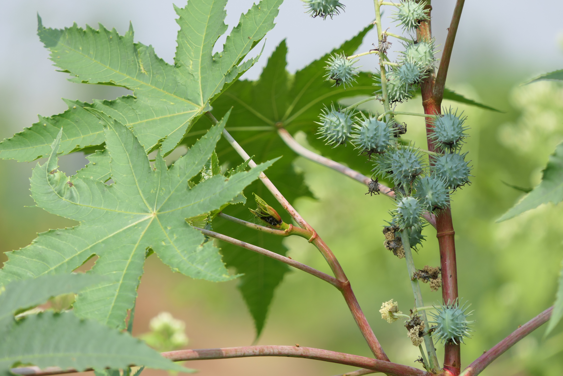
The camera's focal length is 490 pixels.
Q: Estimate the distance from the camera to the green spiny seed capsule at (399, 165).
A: 24.0 cm
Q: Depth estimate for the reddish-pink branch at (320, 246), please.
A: 27.5 cm
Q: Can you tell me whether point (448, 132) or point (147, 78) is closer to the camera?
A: point (448, 132)
